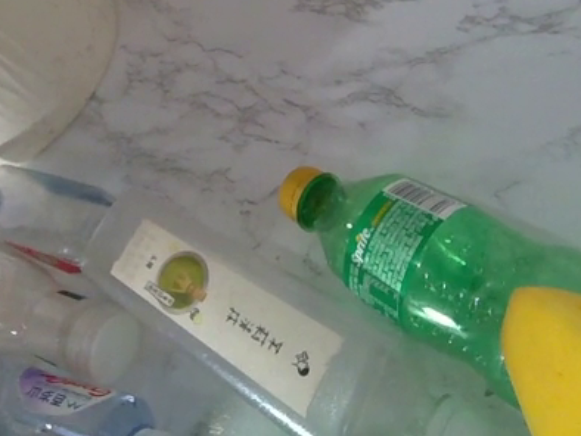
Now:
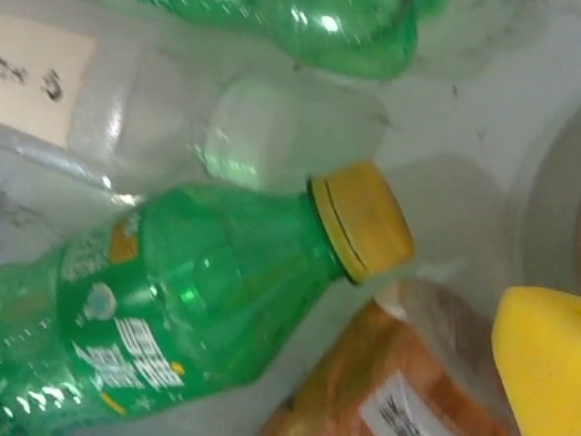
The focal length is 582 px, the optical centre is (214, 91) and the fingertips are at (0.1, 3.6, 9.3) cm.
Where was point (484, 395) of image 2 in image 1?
out of view
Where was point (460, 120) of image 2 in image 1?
out of view
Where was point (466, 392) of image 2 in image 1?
out of view
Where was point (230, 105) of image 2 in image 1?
[443, 423]
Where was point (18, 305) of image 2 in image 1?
out of view
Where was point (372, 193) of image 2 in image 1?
out of view
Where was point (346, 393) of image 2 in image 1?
out of view
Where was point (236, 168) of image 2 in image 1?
out of view
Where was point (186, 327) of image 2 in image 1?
out of view
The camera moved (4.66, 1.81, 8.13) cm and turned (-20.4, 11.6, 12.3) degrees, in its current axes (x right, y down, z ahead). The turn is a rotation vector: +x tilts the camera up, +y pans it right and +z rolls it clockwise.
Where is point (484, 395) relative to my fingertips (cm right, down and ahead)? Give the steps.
Same point in image 1: out of view, so can't triangulate
Depth by eye ≈ 12.3 cm
Right of the camera = (x - centre x) · depth / focal length = (484 - 214) · 12.3 / 582 = 5.7 cm
Down from the camera = (y - centre y) · depth / focal length = (395 - 91) · 12.3 / 582 = 6.4 cm
From the fingertips = (right, down, depth) - fingertips = (5.7, 6.4, 12.3) - (0.1, 3.6, 9.3) = (5.6, 2.8, 3.0) cm
Would closing now pinch that exact spot? no
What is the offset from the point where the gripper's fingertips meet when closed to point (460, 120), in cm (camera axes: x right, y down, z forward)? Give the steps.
Same point in image 1: out of view, so can't triangulate
Depth by eye ≈ 18.2 cm
Right of the camera = (x - centre x) · depth / focal length = (460 - 214) · 18.2 / 582 = 7.7 cm
Down from the camera = (y - centre y) · depth / focal length = (120 - 91) · 18.2 / 582 = 0.9 cm
From the fingertips = (right, down, depth) - fingertips = (7.7, 0.9, 18.2) - (0.1, 3.6, 9.3) = (7.6, -2.7, 8.9) cm
Would closing now pinch that exact spot? no
